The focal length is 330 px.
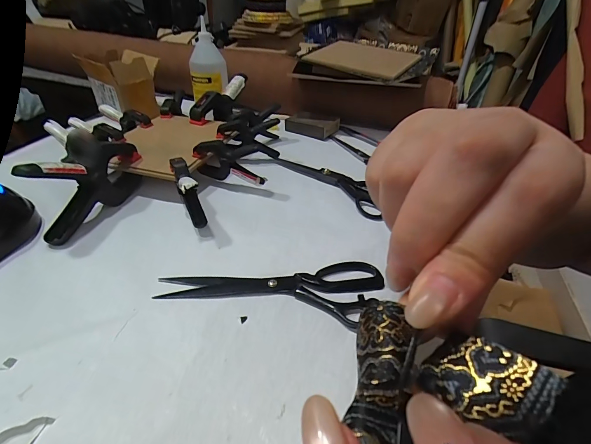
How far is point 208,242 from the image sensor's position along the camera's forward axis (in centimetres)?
41.6

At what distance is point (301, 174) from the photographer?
1.853 ft

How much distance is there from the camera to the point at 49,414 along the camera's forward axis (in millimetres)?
249

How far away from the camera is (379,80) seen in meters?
0.603

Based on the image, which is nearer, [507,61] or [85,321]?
[85,321]

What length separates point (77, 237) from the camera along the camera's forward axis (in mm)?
414

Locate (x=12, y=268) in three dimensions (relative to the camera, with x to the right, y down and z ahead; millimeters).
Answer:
(-312, 51, 359)

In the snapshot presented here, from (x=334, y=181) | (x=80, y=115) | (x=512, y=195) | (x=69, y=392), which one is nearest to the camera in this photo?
(x=512, y=195)

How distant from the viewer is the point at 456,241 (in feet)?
0.321

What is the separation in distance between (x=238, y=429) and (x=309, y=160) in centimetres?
49.6

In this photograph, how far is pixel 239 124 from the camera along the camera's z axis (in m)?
0.540

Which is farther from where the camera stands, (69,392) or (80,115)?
(80,115)

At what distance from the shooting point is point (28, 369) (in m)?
0.274

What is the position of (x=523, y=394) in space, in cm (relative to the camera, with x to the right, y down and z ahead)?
(5.7, 4.3, 8.1)

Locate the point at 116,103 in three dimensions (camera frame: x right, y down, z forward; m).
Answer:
(-0.369, -0.244, 0.672)

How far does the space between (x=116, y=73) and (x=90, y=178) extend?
334 millimetres

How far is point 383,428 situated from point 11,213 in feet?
1.694

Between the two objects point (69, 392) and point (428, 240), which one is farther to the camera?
point (69, 392)

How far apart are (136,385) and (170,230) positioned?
20.8 centimetres

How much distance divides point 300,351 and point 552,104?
4.971 ft

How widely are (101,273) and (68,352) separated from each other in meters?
0.100

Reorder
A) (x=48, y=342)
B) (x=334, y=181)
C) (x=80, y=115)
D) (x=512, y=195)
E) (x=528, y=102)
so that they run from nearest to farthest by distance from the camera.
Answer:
(x=512, y=195) → (x=48, y=342) → (x=334, y=181) → (x=80, y=115) → (x=528, y=102)

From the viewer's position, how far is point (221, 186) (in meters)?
0.522
